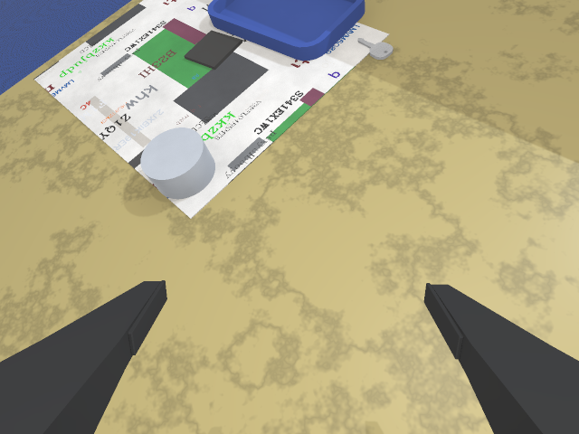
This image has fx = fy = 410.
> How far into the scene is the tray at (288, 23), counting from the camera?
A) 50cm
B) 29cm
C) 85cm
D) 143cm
A) 50cm
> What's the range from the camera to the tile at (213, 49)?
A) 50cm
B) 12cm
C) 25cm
A) 50cm
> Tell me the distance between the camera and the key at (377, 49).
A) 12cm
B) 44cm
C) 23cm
B) 44cm
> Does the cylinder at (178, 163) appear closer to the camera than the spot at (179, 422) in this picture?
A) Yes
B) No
B) No
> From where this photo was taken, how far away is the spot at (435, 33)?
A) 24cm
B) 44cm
B) 44cm
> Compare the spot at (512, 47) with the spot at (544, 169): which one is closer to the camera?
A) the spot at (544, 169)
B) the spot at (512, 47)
A) the spot at (544, 169)
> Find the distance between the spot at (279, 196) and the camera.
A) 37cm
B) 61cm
A) 37cm
